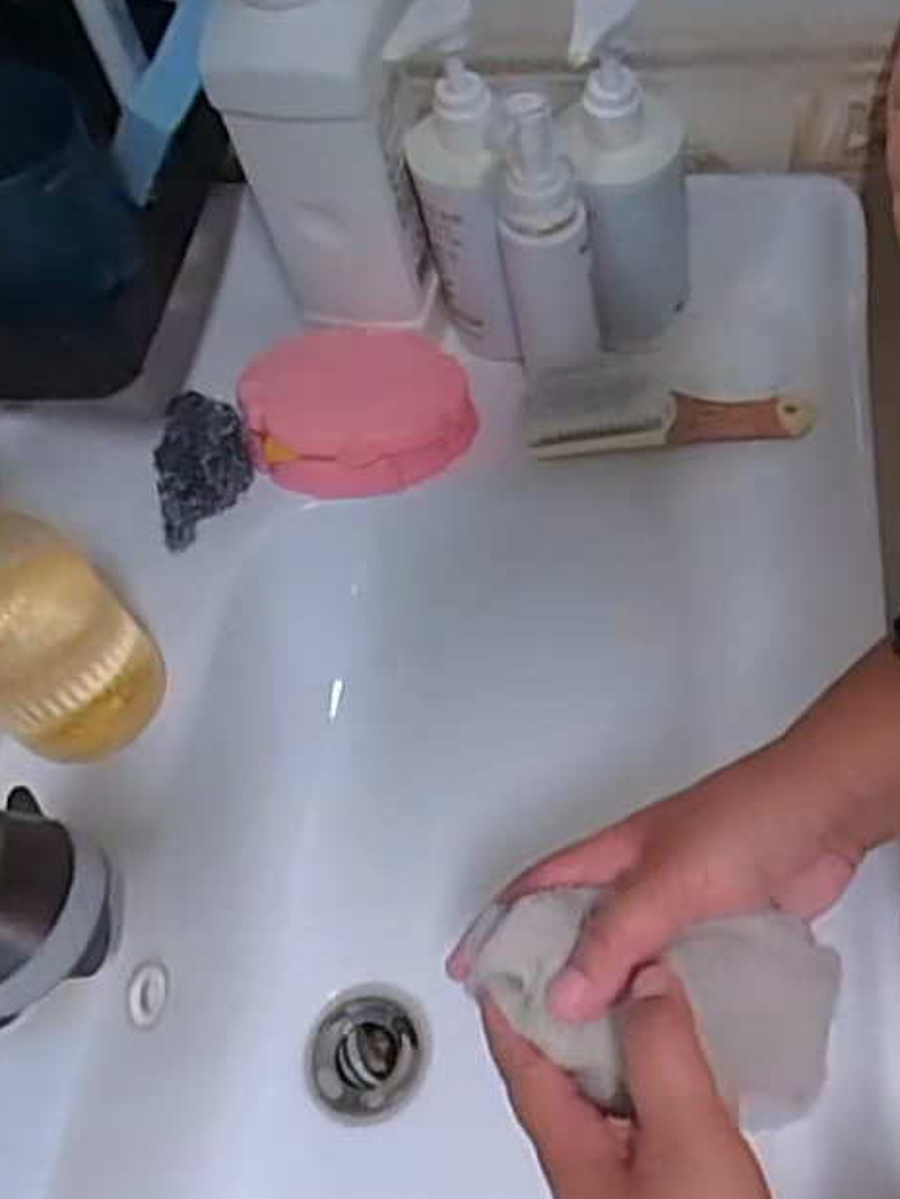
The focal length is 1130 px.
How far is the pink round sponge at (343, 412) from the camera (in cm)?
62.9
